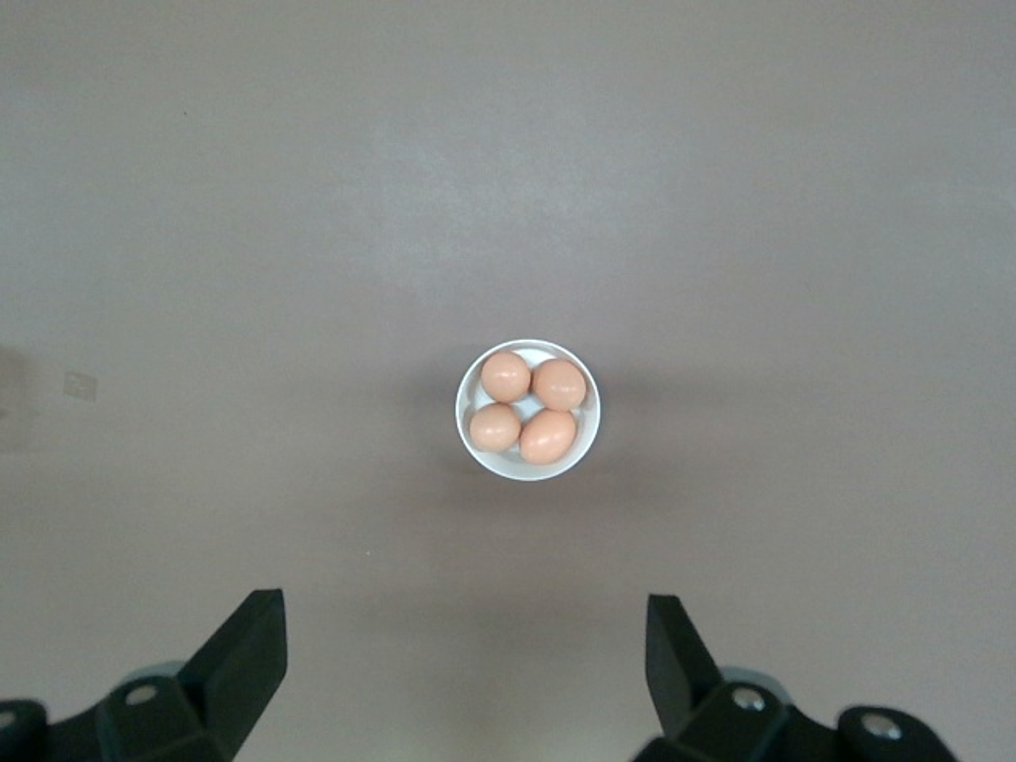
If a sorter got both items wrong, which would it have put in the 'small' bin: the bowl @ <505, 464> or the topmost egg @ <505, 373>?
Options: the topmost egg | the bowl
the bowl

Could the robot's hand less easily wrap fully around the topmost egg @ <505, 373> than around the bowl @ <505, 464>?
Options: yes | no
no

